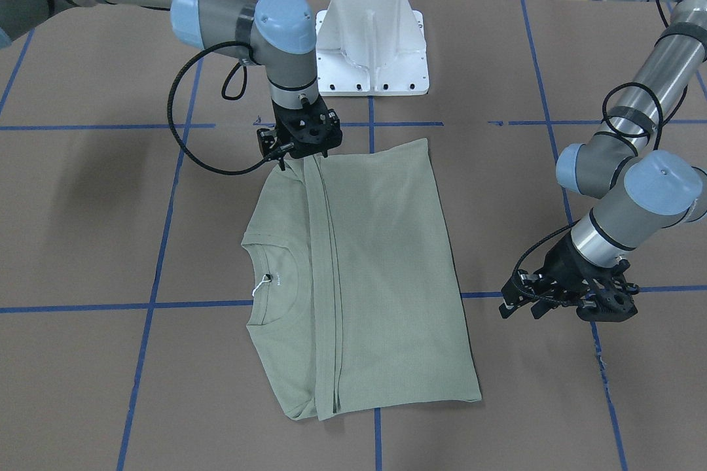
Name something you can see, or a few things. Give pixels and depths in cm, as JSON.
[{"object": "olive green long-sleeve shirt", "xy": [356, 297], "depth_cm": 82.5}, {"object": "white shirt tag string", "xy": [263, 280], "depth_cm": 83.5}]
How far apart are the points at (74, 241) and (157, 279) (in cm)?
18.4
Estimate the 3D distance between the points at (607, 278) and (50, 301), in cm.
92.8
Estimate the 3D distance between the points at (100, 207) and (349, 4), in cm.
63.5
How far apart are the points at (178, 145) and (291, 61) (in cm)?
46.3
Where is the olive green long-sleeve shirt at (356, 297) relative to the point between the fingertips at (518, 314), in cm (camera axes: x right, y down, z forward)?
-27.5, -1.6, 8.1
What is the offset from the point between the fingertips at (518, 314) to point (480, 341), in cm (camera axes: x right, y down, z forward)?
-5.2, 6.0, 6.5
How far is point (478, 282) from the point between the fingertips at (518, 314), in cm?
12.8
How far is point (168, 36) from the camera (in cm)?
107.7
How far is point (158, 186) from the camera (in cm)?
91.6
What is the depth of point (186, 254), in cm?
85.0
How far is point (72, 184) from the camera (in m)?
0.908
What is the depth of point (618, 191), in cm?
55.2
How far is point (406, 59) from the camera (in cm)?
106.4
